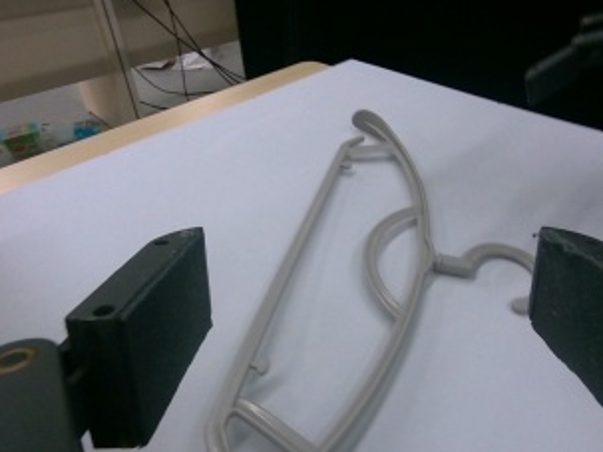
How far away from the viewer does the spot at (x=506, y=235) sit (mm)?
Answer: 332mm
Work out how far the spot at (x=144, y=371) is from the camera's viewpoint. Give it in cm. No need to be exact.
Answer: 7cm
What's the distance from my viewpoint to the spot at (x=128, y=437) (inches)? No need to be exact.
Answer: 3in
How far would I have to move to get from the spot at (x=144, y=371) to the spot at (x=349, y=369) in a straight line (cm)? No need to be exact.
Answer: 20cm
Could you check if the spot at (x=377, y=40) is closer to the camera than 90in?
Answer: yes
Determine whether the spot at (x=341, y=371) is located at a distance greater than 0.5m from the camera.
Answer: no
